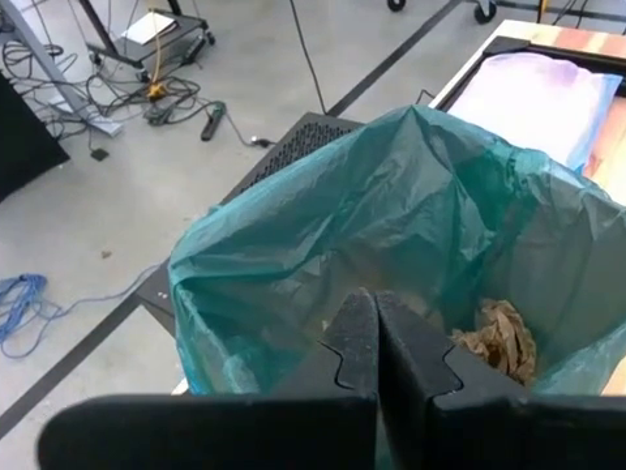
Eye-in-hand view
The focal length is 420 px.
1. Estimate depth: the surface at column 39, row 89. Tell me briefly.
The depth of the surface at column 39, row 89 is 2387 mm.
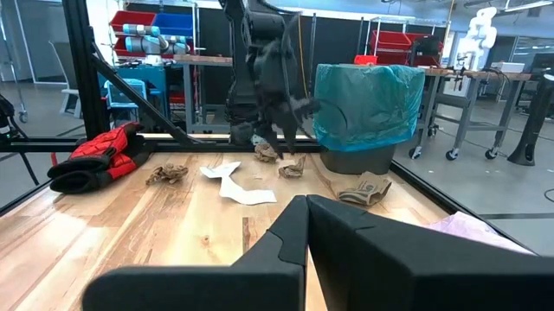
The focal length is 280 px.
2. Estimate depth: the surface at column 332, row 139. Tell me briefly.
The depth of the surface at column 332, row 139 is 612 mm.
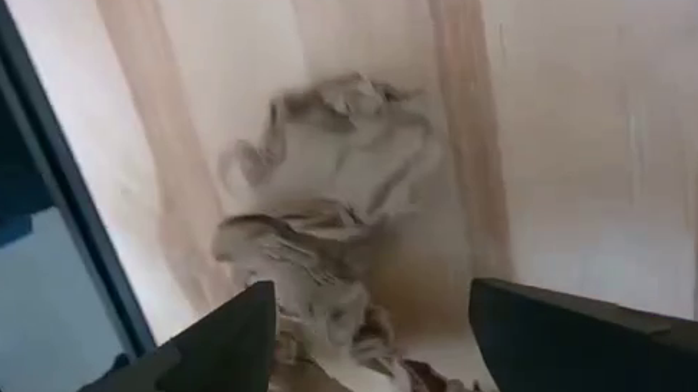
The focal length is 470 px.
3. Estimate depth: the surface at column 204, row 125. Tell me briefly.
The depth of the surface at column 204, row 125 is 139 mm.
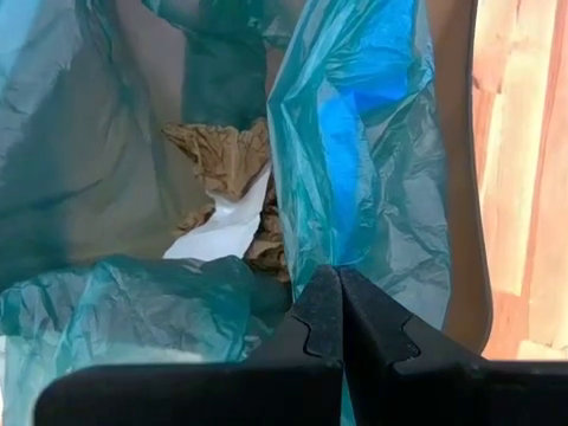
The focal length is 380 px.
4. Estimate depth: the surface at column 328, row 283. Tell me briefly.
The depth of the surface at column 328, row 283 is 89 mm.
